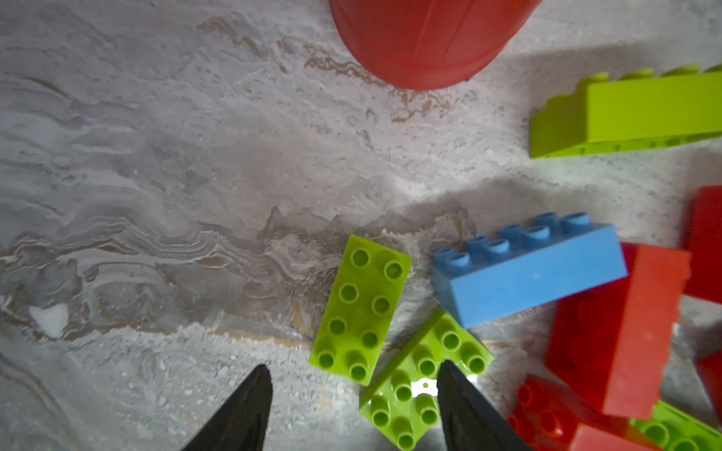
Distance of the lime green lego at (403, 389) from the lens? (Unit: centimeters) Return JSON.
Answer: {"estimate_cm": 12.3}
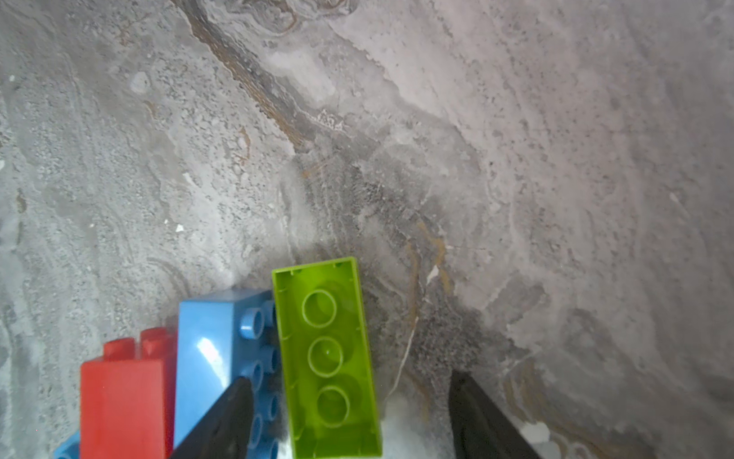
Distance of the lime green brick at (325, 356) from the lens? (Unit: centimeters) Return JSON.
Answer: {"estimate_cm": 11.2}
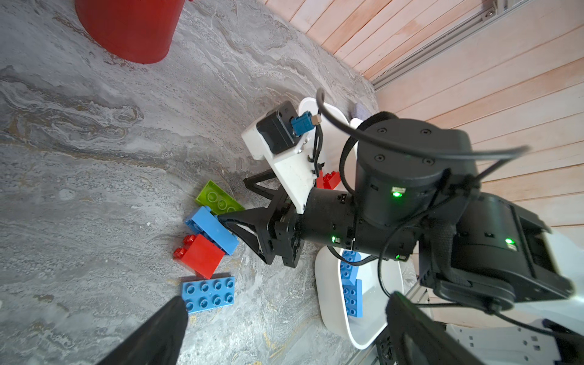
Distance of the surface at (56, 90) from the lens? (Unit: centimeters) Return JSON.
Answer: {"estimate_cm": 19.8}
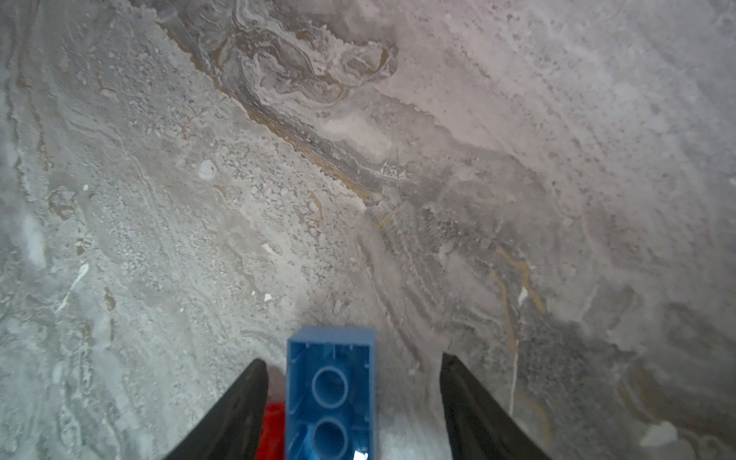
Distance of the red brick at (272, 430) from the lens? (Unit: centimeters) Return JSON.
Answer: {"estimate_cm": 10.2}
